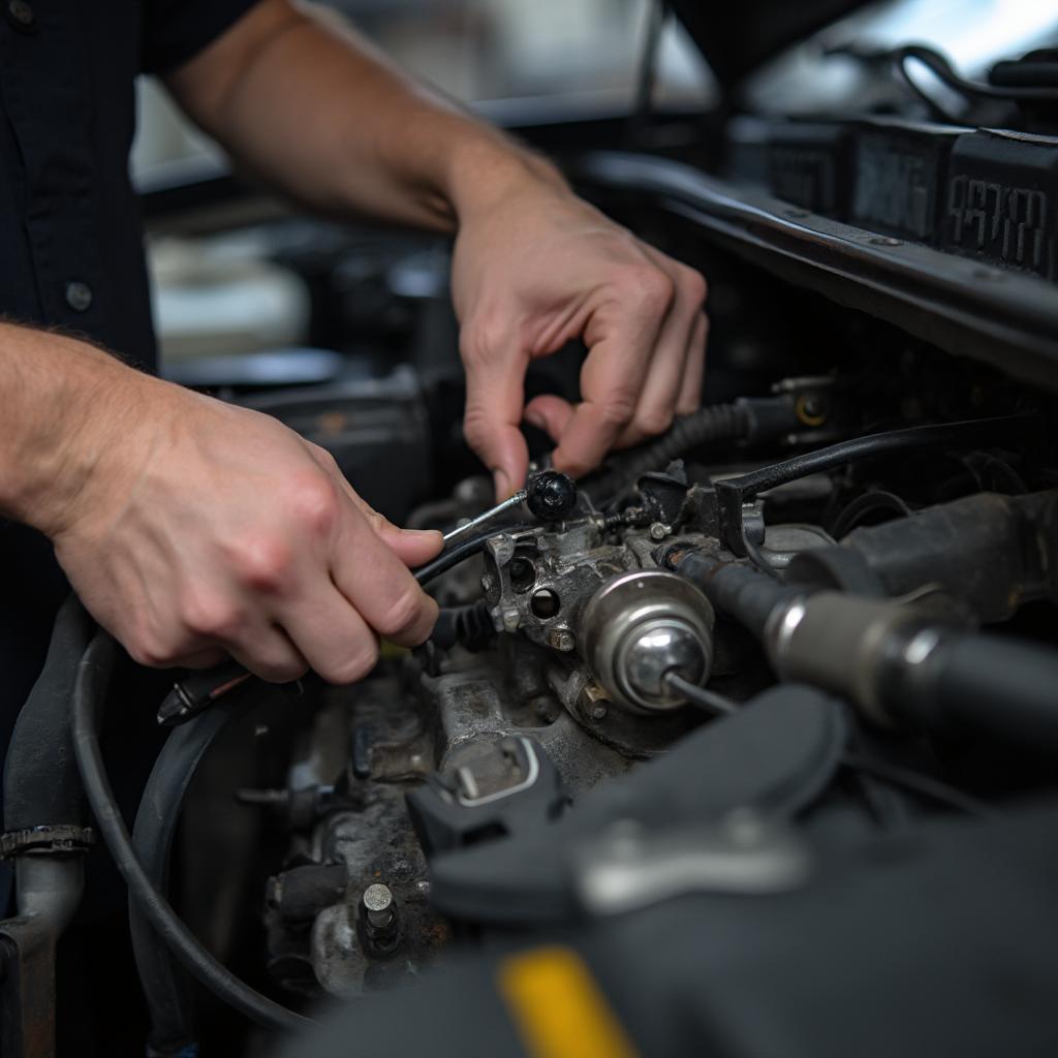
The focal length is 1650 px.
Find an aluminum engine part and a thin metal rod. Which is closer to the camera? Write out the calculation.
Aluminum engine part: pixel (648, 636), depth ≈ 71.0 cm
Thin metal rod: pixel (486, 517), depth ≈ 83.7 cm
Compare the depths: 71.0 < 83.7
Closer: aluminum engine part
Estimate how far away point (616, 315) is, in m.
0.937
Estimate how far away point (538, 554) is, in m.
0.795
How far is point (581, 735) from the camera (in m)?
0.799
